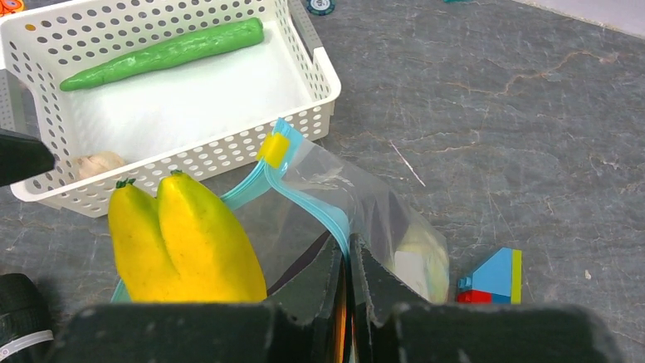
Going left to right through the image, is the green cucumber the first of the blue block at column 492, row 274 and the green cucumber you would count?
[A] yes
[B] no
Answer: A
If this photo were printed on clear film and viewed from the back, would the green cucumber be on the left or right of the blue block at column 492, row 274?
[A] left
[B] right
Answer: B
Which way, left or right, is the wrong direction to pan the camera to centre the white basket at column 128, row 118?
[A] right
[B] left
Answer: A
